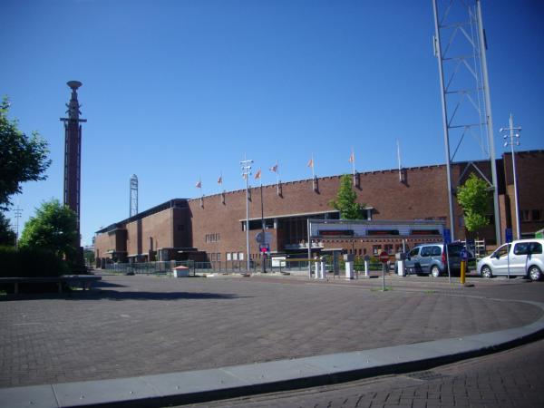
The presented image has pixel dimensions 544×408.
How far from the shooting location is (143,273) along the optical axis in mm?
61906

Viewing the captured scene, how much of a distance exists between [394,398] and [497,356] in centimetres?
322

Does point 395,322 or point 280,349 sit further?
point 395,322

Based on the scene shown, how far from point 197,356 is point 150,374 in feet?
3.97

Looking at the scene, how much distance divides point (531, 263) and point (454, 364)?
17748 mm

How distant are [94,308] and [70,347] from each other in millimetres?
6394

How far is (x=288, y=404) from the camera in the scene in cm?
606

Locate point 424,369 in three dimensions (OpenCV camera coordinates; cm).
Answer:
(244, 265, 779)

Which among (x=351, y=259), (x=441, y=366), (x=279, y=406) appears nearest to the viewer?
(x=279, y=406)

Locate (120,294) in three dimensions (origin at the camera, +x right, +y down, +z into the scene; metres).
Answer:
(-6.63, 3.94, 21.25)

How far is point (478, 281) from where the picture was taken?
24500 mm

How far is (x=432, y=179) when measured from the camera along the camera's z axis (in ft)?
200

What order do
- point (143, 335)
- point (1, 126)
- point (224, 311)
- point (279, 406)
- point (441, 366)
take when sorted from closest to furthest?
1. point (279, 406)
2. point (441, 366)
3. point (143, 335)
4. point (224, 311)
5. point (1, 126)

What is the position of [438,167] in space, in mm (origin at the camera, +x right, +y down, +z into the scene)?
(20683, -4565, 60531)

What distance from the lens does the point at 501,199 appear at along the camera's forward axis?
56438 millimetres

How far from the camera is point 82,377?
22.5ft

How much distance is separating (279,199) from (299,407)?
227 feet

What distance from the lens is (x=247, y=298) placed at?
18.2m

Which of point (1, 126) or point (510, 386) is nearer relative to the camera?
point (510, 386)

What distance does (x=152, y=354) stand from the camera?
8250 mm

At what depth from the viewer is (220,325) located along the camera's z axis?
36.7ft

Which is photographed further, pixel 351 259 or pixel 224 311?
pixel 351 259

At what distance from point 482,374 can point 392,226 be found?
33.3 m
